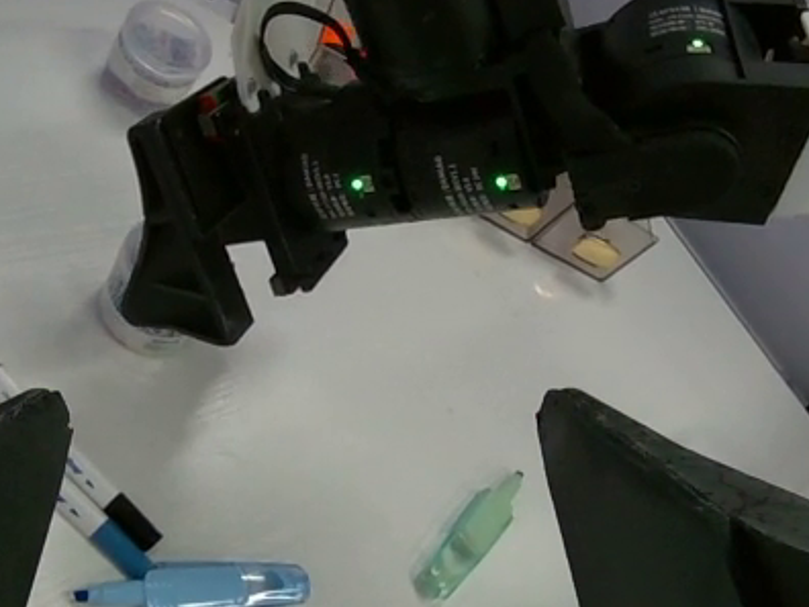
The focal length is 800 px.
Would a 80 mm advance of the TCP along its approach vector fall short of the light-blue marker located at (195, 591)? No.
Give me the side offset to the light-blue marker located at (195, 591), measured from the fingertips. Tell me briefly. I'd say 59 mm left.
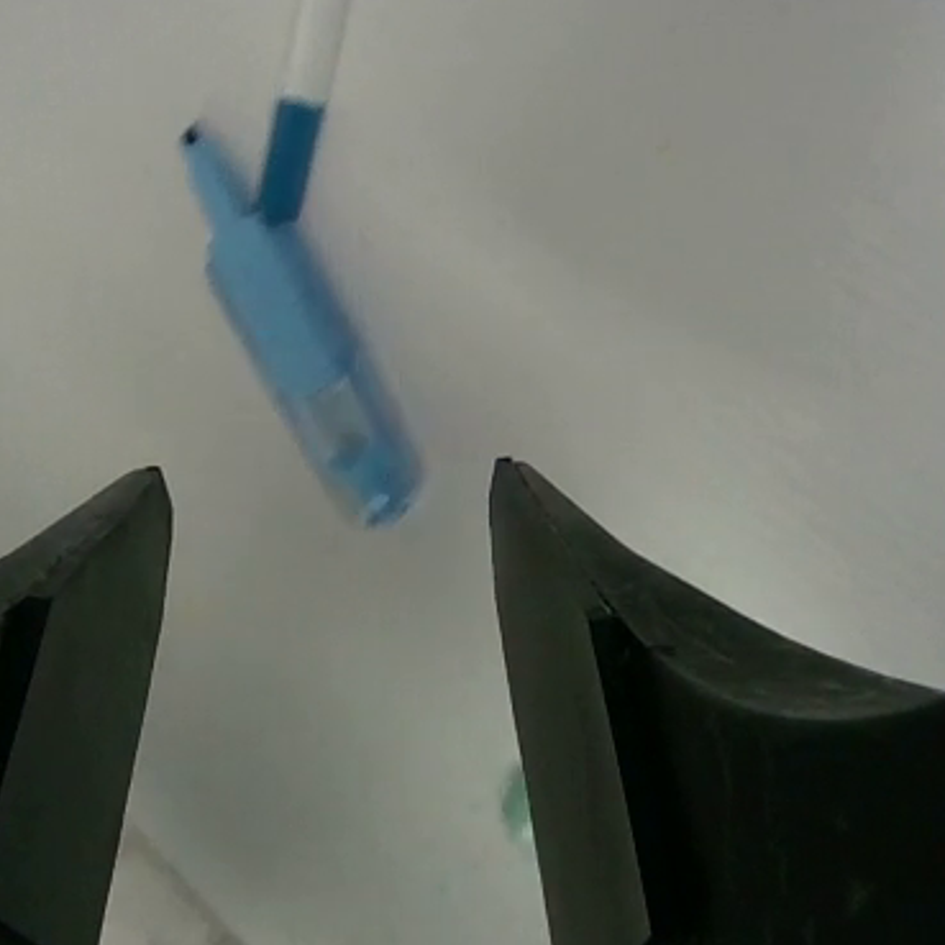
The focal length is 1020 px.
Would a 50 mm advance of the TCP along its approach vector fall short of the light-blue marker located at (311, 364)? Yes.
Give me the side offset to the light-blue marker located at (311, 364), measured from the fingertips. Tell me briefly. I'd say 8 mm left.
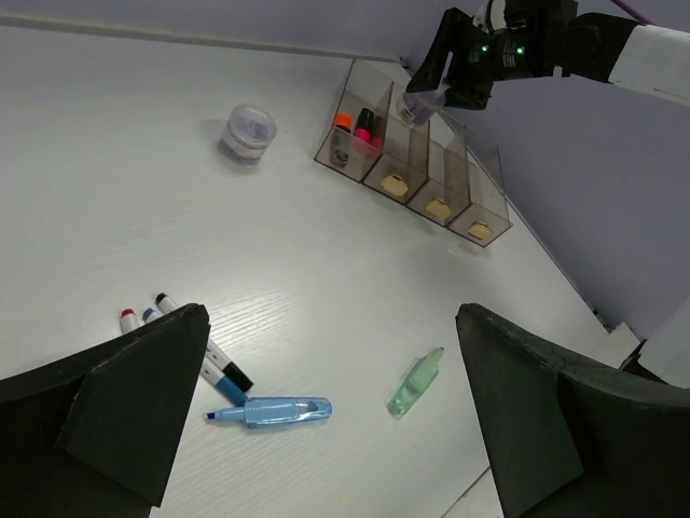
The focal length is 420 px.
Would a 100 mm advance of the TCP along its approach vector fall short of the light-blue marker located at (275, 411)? No.
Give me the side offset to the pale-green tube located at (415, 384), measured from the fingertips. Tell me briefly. I'd say 83 mm right.
